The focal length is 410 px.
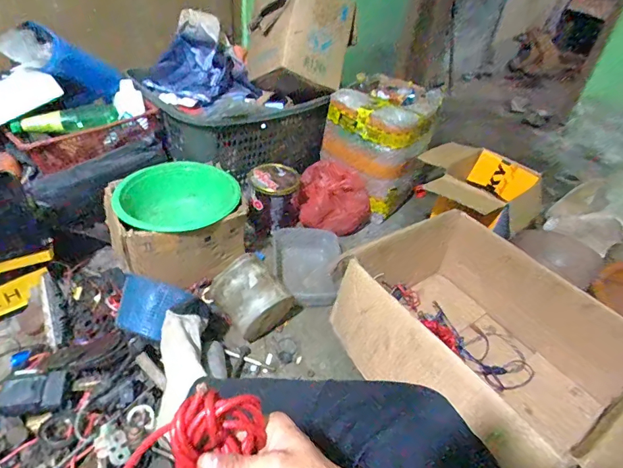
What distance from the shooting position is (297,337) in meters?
0.91

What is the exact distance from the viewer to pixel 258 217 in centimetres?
115.9

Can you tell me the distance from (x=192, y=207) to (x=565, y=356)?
0.92 meters

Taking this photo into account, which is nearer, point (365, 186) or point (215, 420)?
point (215, 420)

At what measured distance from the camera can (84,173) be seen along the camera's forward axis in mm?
1003

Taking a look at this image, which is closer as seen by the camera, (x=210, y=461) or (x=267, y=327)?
(x=210, y=461)

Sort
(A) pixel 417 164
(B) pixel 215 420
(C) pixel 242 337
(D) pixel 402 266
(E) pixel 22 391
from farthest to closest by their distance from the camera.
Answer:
(A) pixel 417 164, (D) pixel 402 266, (C) pixel 242 337, (E) pixel 22 391, (B) pixel 215 420

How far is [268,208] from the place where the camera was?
113.6 cm

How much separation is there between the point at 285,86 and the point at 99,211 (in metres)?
0.61

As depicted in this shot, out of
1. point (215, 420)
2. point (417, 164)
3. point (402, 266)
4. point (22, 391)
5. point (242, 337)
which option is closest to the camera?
point (215, 420)

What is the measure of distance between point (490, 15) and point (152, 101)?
1.97 m

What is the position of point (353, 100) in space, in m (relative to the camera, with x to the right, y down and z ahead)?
(0.120, -0.377, 1.170)

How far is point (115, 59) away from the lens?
3.851ft

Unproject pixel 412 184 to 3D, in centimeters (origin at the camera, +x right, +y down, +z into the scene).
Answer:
(29.5, -14.5, 120.8)

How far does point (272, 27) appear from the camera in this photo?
116.2cm

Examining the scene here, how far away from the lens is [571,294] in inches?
33.94

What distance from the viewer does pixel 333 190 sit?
1157 mm

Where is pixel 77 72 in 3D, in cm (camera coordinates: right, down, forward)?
(-54.5, -37.5, 96.3)

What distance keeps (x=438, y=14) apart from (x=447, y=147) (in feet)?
1.33

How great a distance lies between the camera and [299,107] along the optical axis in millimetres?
1234

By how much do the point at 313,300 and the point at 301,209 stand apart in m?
0.36

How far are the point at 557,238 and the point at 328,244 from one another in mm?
700

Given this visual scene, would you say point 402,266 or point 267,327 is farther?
point 402,266
